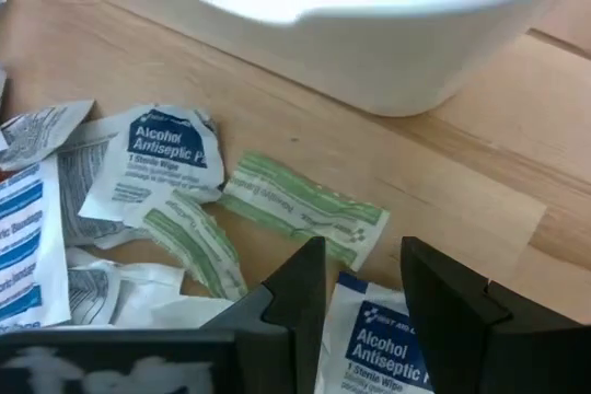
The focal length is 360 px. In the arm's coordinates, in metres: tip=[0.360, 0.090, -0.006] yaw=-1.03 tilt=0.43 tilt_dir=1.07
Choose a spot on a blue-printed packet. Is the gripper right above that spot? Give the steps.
Blue-printed packet: pixel (372, 362)
Where the gripper would land: (374, 255)
Gap right in the image: about 0.000 m
Gap up in the image: about -0.033 m
Image right, in the arm's axes = (cos(yaw), sin(yaw)) = (cos(-1.03), sin(-1.03)) = (0.515, -0.857)
Image up, in the arm's axes = (-sin(yaw), cos(yaw)) = (0.857, 0.515)
Move = gap right * image right + gap up * image up = 0.000 * (0.515, -0.857) + (-0.033) * (0.857, 0.515) = (-0.028, -0.017) m
New position = tip + move = (0.360, 0.090) + (-0.028, -0.017) = (0.332, 0.073) m
Length of the move = sqrt((-0.028)^2 + (-0.017)^2) = 0.033 m
Lined up (within 0.02 m)? 0.033 >= 0.02, so no
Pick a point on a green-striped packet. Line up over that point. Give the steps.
Green-striped packet: pixel (269, 195)
Where the gripper would land: (374, 255)
Gap right in the image: about -0.034 m
Gap up in the image: about 0.019 m
Image right, in the arm's axes = (cos(yaw), sin(yaw)) = (cos(-1.03), sin(-1.03)) = (0.515, -0.857)
Image up, in the arm's axes = (-sin(yaw), cos(yaw)) = (0.857, 0.515)
Move = gap right * image right + gap up * image up = -0.034 * (0.515, -0.857) + 0.019 * (0.857, 0.515) = (-0.001, 0.039) m
New position = tip + move = (0.360, 0.090) + (-0.001, 0.039) = (0.359, 0.129) m
Length of the move = sqrt((-0.001)^2 + 0.039^2) = 0.039 m
Already lined up (within 0.02 m)? 0.039 >= 0.02, so no
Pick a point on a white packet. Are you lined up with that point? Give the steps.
White packet: pixel (29, 296)
Where the gripper would land: (374, 255)
Gap right in the image: about -0.101 m
Gap up in the image: about -0.012 m
Image right, in the arm's axes = (cos(yaw), sin(yaw)) = (cos(-1.03), sin(-1.03)) = (0.515, -0.857)
Image up, in the arm's axes = (-sin(yaw), cos(yaw)) = (0.857, 0.515)
Move = gap right * image right + gap up * image up = -0.101 * (0.515, -0.857) + (-0.012) * (0.857, 0.515) = (-0.062, 0.080) m
New position = tip + move = (0.360, 0.090) + (-0.062, 0.080) = (0.298, 0.170) m
Length of the move = sqrt((-0.062)^2 + 0.080^2) = 0.101 m
Lined up (within 0.02 m)? 0.101 >= 0.02, so no
